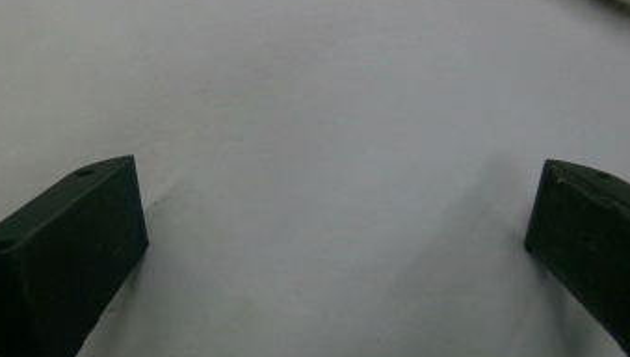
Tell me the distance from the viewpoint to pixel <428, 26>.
Maybe 130 mm.
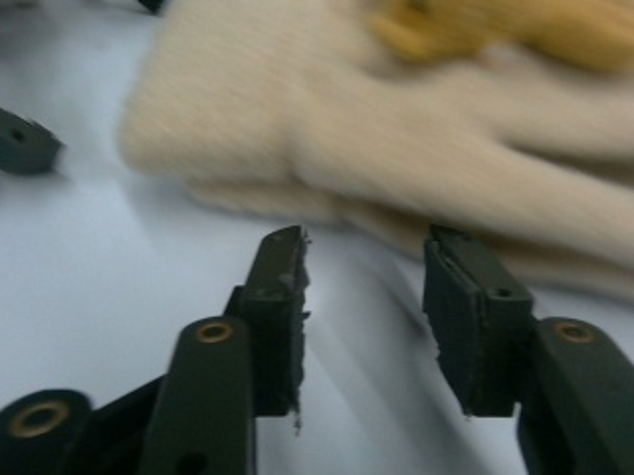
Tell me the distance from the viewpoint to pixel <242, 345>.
Maybe 65 mm.
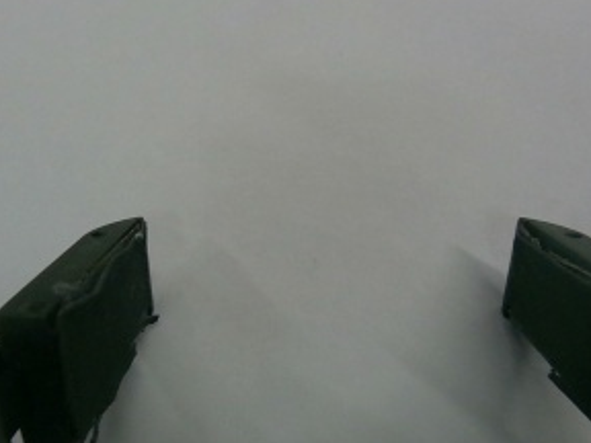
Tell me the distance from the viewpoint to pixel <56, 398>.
Maybe 59 mm.
